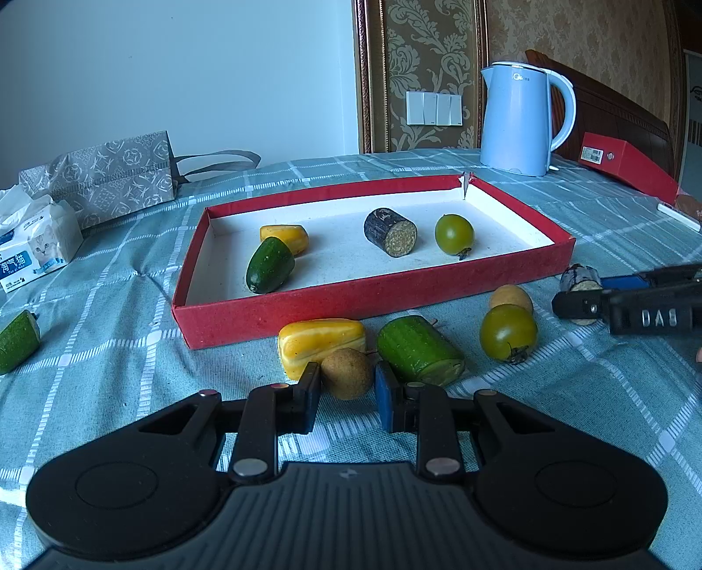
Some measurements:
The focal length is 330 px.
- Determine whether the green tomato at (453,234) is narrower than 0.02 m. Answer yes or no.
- no
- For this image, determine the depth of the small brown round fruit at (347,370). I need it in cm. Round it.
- 14 cm
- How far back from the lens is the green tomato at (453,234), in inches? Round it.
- 10 in
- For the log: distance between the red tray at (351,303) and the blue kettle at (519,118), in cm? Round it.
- 57 cm
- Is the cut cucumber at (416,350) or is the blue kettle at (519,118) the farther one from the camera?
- the blue kettle
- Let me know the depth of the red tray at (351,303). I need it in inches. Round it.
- 8 in
